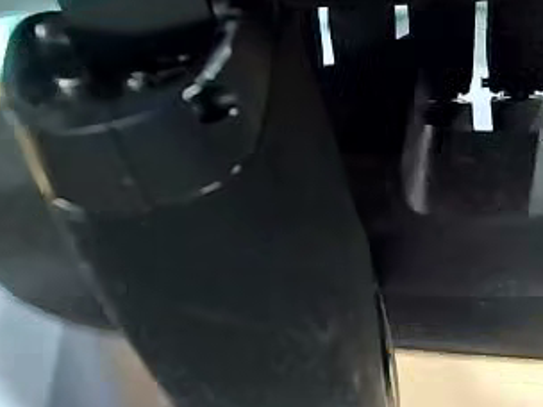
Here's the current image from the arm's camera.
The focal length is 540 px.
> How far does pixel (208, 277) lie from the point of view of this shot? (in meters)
roughly 0.071 meters
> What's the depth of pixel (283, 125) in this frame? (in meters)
roughly 0.065 meters
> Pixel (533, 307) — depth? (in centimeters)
roughly 8.4 centimeters
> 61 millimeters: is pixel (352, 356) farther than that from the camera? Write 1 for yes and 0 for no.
1
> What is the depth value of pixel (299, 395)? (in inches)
roughly 3.2 inches
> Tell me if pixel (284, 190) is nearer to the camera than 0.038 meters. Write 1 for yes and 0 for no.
0
